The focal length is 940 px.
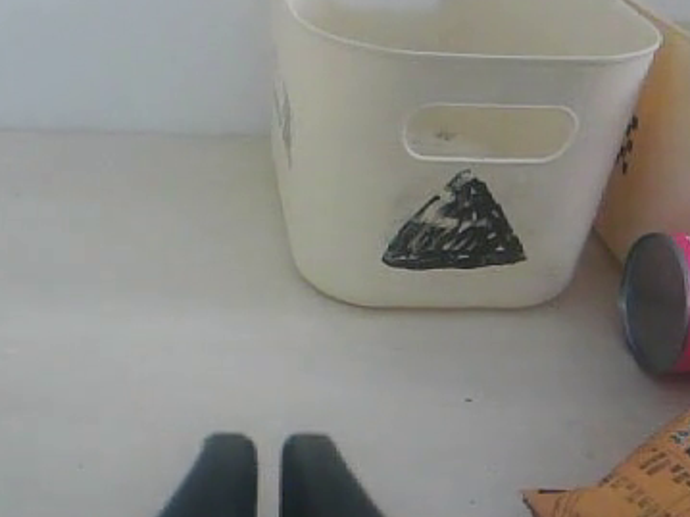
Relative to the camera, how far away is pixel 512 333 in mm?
496

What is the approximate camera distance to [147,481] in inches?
14.74

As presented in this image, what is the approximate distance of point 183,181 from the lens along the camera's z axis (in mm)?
616

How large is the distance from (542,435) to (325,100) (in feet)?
0.596

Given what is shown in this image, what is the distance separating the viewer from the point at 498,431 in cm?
42.6

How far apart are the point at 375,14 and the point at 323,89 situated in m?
0.226

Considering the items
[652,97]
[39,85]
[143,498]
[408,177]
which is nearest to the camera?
[143,498]

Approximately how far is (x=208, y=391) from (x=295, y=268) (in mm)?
122

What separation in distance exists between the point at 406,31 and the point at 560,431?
0.331 meters

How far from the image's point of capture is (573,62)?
43.1 centimetres

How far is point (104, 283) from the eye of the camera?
0.499m

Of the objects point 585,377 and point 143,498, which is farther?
point 585,377

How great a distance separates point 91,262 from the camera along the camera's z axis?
51.7 cm

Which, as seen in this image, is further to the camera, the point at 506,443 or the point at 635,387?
the point at 635,387

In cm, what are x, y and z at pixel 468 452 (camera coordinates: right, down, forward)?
(5.3, 8.4, 41.2)

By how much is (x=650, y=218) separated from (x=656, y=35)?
0.366ft

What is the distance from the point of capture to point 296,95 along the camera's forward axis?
0.470 meters

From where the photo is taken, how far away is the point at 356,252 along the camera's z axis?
48.3 cm

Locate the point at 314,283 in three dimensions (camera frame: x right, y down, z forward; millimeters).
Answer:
(-17, 14, 510)

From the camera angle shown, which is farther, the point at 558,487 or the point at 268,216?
the point at 268,216

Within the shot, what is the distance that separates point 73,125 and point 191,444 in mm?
341

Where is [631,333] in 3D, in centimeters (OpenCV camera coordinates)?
(14.4, 3.8, 49.1)

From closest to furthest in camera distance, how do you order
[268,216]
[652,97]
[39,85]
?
[652,97]
[268,216]
[39,85]
